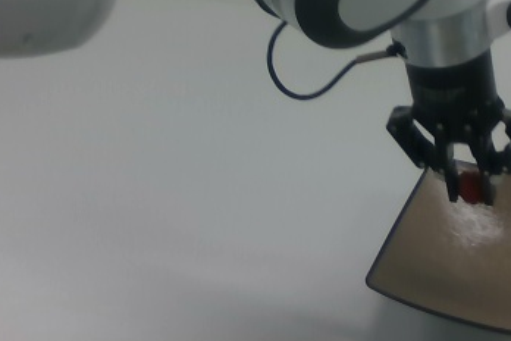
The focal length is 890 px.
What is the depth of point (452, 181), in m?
0.849
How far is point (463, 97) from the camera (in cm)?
75.3
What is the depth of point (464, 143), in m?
0.811
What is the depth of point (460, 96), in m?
0.753
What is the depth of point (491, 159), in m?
0.815
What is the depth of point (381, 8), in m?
0.654
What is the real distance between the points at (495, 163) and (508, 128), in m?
0.043
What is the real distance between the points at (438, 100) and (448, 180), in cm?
11.8
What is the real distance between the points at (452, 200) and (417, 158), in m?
0.059
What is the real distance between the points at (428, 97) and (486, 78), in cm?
5.2
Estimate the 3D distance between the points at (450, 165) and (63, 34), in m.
0.427
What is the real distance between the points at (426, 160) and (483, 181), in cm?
5.6
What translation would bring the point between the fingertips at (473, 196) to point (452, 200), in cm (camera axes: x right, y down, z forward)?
-2.0, 0.4, -0.3
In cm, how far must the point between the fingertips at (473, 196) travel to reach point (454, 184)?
2.4
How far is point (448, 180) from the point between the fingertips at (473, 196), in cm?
3.6
